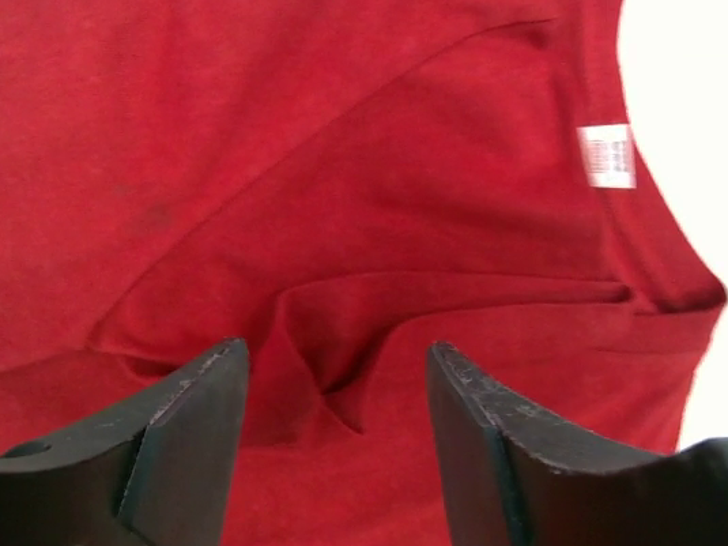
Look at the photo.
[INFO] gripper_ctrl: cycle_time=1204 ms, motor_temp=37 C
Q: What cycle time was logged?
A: The logged cycle time was 1204 ms.
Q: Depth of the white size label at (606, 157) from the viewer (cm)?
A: 22.8 cm
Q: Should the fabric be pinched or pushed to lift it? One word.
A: Pinched
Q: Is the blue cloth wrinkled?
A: The cloth is red, and it's wrinkled.
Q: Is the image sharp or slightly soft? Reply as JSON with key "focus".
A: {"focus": "slightly soft"}
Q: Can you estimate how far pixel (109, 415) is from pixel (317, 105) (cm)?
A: 14.0 cm
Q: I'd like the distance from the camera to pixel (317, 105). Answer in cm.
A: 19.8 cm
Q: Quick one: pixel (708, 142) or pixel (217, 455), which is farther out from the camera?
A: pixel (708, 142)
